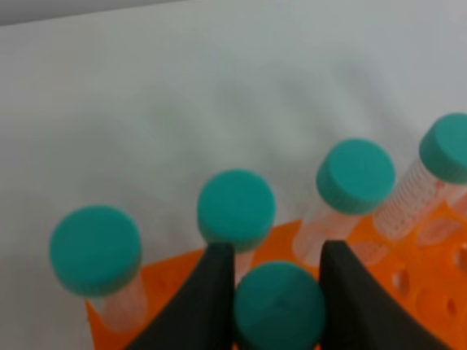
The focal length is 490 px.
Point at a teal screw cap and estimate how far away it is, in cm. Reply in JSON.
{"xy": [94, 248], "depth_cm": 9.7}
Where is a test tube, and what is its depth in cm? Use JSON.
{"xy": [355, 181], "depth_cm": 11.5}
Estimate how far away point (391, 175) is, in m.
0.117
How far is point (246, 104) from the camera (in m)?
0.237
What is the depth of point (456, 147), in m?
0.126
